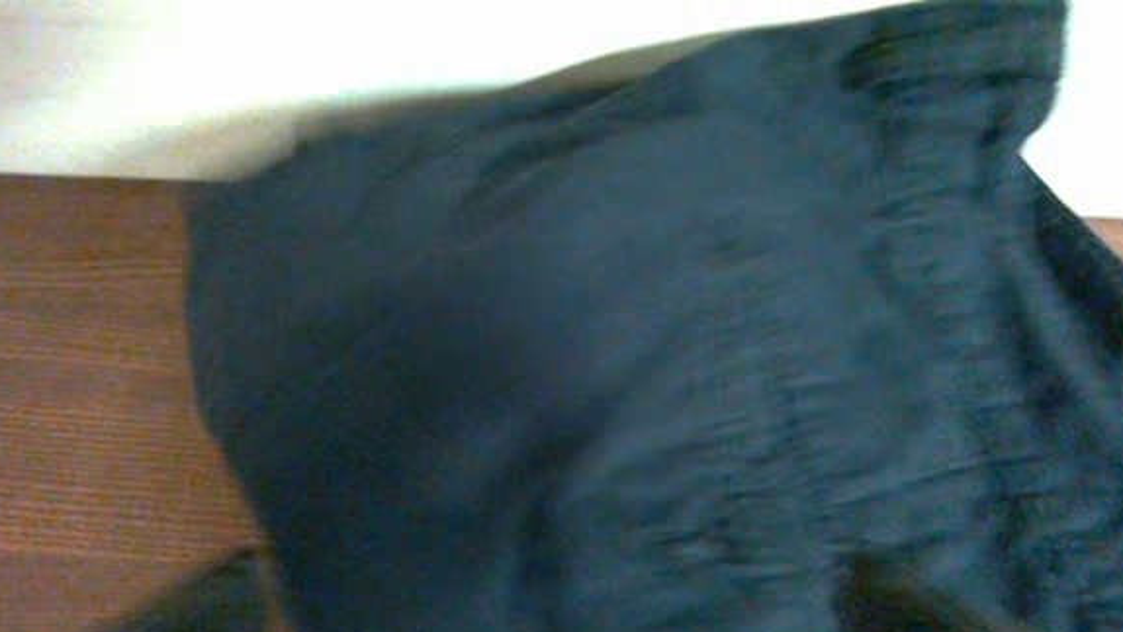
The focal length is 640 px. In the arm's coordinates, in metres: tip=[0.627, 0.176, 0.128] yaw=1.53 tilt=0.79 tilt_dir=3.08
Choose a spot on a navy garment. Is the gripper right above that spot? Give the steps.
Navy garment: at (668, 335)
Spot straight below the gripper: (546, 577)
Error right in the picture: about 0.045 m
Error up in the picture: about 0.088 m
Picture right, in the arm's axes = (cos(yaw), sin(yaw)) = (cos(1.53), sin(1.53)) = (0.041, 0.999)
Picture up, in the arm's axes = (-sin(yaw), cos(yaw)) = (-0.999, 0.041)
Move = error right * picture right + error up * picture up = 0.045 * (0.041, 0.999) + 0.088 * (-0.999, 0.041) = (-0.086, 0.049) m
Target = tip + move = (0.627, 0.176) + (-0.086, 0.049) = (0.541, 0.225) m
Length of the move = sqrt((-0.086)^2 + 0.049^2) = 0.099 m
Lined up (within 0.02 m)? 0.099 >= 0.02, so no
